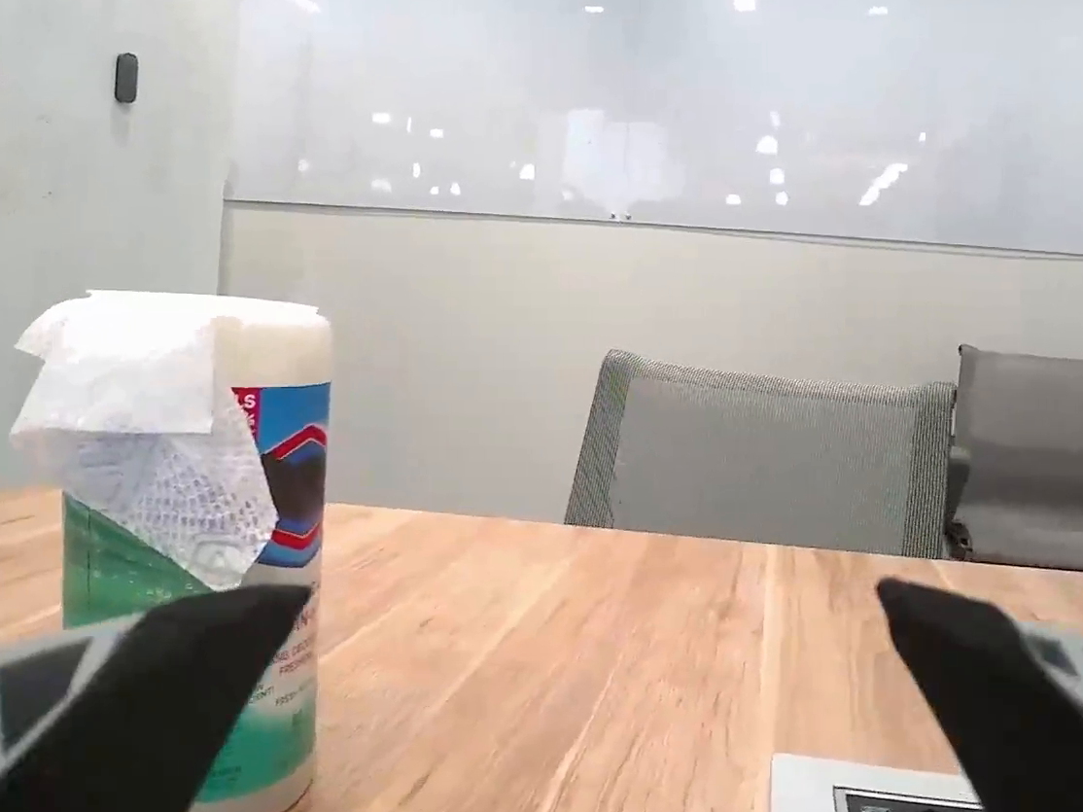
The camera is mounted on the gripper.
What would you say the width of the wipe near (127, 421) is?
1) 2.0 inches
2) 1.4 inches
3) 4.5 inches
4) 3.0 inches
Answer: 4
